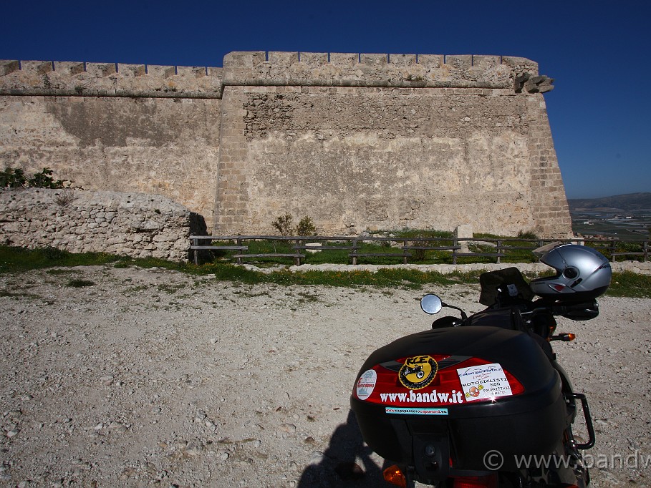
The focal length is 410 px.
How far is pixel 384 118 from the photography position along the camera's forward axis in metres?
16.8

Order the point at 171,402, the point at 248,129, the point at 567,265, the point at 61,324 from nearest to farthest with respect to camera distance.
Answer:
1. the point at 567,265
2. the point at 171,402
3. the point at 61,324
4. the point at 248,129

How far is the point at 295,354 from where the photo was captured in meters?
5.10

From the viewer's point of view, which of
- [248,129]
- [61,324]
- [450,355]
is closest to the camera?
[450,355]

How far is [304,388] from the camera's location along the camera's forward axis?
4152mm

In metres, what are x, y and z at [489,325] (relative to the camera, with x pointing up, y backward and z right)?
(-0.48, -2.43, 0.97)

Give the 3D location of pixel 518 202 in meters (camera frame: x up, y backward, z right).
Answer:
(1.71, -16.94, 8.01)

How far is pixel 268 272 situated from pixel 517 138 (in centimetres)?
1261

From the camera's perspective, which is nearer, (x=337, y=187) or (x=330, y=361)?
(x=330, y=361)

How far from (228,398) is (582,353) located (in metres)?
4.60

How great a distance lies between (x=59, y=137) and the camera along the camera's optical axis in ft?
54.9

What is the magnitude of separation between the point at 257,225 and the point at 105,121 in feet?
24.8

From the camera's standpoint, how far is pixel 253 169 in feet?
53.3

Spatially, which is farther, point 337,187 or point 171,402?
point 337,187

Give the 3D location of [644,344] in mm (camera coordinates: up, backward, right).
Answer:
(-1460, -5908, 4635)

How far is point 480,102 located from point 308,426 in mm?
16699

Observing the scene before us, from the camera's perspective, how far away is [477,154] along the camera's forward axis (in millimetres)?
16986

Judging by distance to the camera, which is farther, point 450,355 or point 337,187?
point 337,187

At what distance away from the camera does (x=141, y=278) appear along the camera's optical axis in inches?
350

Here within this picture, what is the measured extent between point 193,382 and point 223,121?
45.3ft

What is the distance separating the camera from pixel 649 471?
2.86 metres

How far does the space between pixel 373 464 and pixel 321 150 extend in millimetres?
14616

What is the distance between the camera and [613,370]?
481cm
